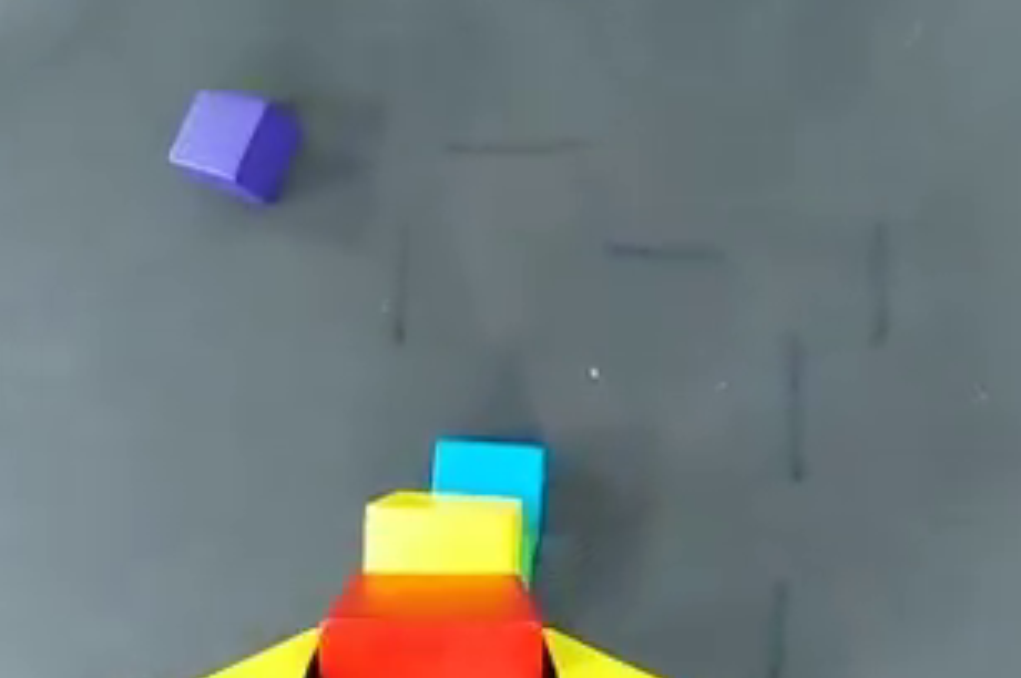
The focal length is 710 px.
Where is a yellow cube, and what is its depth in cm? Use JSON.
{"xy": [417, 533], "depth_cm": 13.8}
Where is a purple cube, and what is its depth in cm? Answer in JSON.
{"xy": [241, 141], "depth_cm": 21.6}
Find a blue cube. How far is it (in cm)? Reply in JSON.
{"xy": [470, 466], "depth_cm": 19.6}
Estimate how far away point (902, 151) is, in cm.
20.6
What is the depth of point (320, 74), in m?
0.25
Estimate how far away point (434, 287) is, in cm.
23.3
